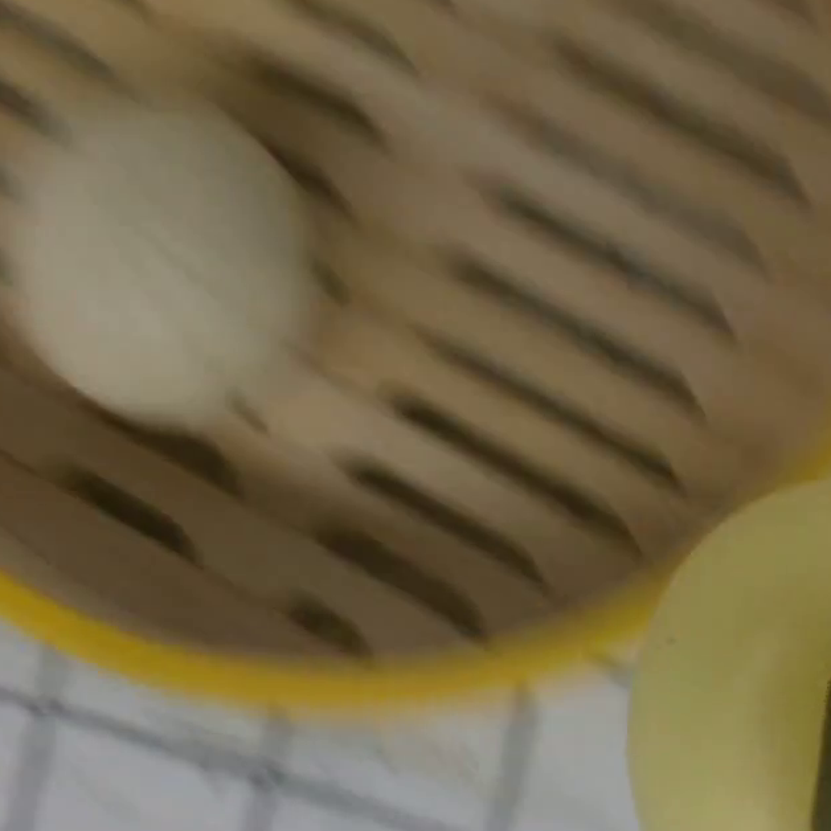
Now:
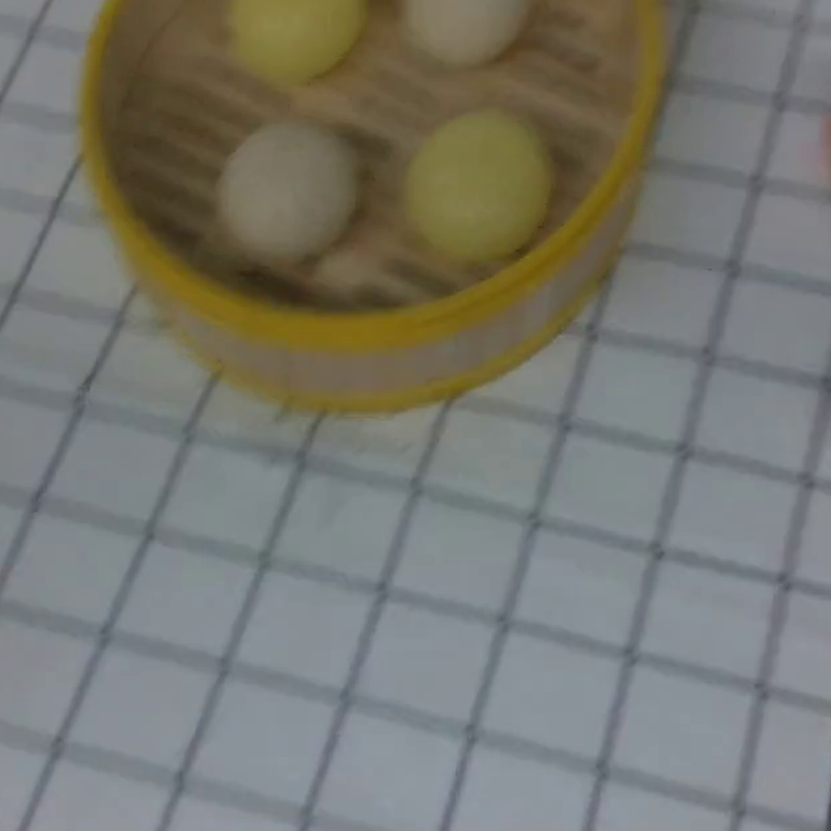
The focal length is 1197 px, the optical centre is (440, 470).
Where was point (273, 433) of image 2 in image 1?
[204, 714]
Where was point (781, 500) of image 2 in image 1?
out of view
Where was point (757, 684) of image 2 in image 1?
out of view
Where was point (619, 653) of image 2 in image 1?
out of view
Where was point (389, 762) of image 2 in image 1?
out of view
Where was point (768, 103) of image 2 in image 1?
out of view
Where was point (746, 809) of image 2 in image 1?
out of view
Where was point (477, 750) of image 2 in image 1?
out of view
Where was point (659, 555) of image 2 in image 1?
out of view
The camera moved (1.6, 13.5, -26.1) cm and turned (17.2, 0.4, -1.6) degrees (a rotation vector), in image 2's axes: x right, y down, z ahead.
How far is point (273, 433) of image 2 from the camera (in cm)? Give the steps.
Same point in image 1: (204, 714)
Lens distortion: small
With the camera's turn undone = (204, 714) rotated by (-17.2, -0.4, 1.6) degrees = (154, 1119)
Parallax in y = 1119 - 433 = 686 px
Pixels from centre = 1119 - 470 = 649 px
Depth = (focal length * move down - pixels from centre * move ahead) / parallax = (1197 * 13.5 - 649 * (-26.1)) / 686 = (16159.5 - (-16938.9)) / 686 = 33098.4 / 686 = 48.2 cm
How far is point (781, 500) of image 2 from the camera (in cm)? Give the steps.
Same point in image 1: out of view, so can't triangulate
Depth ≈ 45.1 cm
